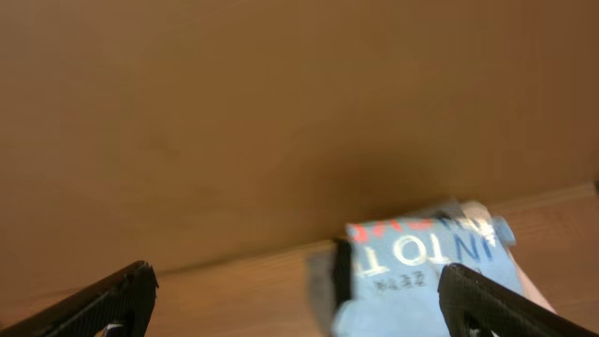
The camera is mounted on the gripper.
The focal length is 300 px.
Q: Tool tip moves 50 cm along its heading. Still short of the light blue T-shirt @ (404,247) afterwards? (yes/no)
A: No.
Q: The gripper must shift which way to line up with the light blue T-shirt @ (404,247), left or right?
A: Right.
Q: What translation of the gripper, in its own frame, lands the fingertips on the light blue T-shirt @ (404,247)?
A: 13.9 cm right, then 18.8 cm down, then 24.5 cm forward.
